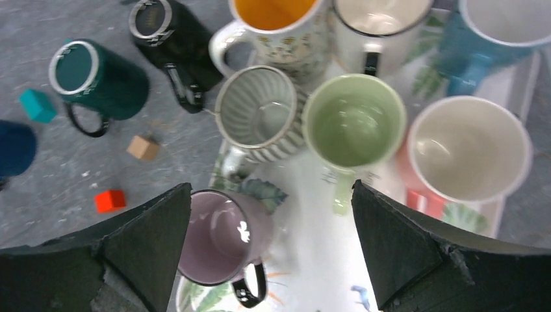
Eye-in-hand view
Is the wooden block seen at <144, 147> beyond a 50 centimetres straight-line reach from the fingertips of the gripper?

no

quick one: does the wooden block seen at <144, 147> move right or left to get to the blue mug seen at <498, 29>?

right

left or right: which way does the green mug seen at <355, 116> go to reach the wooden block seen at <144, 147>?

left

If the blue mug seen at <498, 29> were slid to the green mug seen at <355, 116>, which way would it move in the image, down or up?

down

